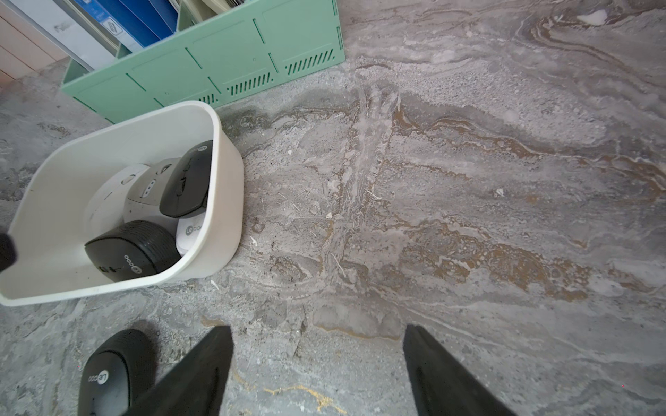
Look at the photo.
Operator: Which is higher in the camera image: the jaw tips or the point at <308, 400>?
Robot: The jaw tips
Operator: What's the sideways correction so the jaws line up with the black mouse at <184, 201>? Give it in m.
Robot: Left: 0.124 m
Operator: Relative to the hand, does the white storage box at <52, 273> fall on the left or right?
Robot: Left
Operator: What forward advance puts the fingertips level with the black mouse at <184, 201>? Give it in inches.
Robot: 5.0 in
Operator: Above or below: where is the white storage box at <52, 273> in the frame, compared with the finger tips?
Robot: Above
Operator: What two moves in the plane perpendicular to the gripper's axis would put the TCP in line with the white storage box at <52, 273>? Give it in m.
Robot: Left: 0.285 m; down: 0.083 m
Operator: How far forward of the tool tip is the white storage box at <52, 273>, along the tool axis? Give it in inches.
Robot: 4.9 in
